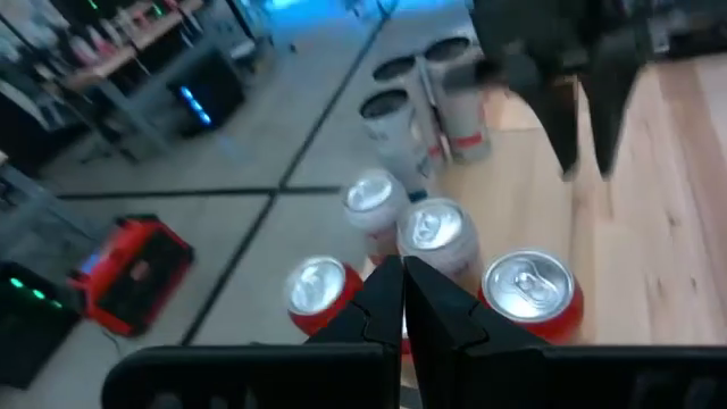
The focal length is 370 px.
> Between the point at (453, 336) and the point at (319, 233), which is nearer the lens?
point at (453, 336)
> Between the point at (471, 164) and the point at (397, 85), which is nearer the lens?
point at (397, 85)
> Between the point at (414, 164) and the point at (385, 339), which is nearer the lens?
point at (385, 339)
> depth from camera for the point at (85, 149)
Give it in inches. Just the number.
167.8
